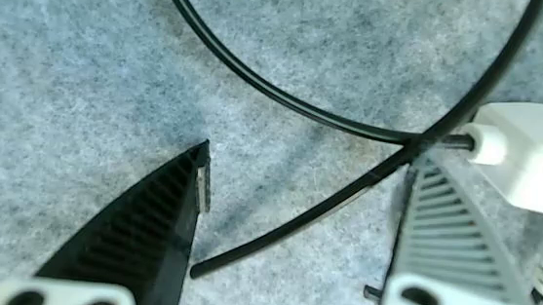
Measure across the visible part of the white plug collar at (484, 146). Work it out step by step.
True size ~ 1.0 cm
Edge pixels: (484, 125), (484, 164)
Apparent size = 164 - 125 = 39 px
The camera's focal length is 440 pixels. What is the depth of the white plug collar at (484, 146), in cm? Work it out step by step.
Distance from the camera = focal length * true size / apparent size = 440 * 1.0 / 39 = 11.3 cm
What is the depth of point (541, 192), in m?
0.106
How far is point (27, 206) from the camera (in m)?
0.126
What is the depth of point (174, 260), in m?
0.094
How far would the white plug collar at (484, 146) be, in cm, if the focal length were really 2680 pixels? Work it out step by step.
Distance from the camera = focal length * true size / apparent size = 2680 * 1.0 / 39 = 68.7 cm
